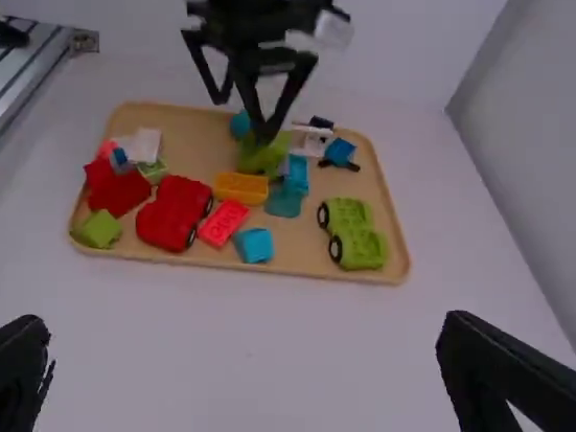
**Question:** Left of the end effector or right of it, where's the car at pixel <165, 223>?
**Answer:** That's left.

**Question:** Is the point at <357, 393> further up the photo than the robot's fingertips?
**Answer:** No.

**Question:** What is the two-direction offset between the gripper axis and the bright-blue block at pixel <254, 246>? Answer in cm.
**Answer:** The gripper should go 1.0 centimetres to the right and 17.1 centimetres down.

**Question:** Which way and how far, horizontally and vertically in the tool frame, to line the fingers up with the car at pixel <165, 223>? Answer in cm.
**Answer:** Aligning the claw with the car at pixel <165, 223> in gripper coordinates takes 8.2 centimetres to the left and 14.9 centimetres down.

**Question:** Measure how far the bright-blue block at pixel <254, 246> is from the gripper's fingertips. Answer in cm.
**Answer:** Distance is 33.5 centimetres.

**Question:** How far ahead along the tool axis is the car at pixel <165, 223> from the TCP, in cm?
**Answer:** 29.7 centimetres from the fingertips.

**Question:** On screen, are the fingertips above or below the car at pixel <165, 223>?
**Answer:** The fingertips appear below the car at pixel <165, 223> in the photo.

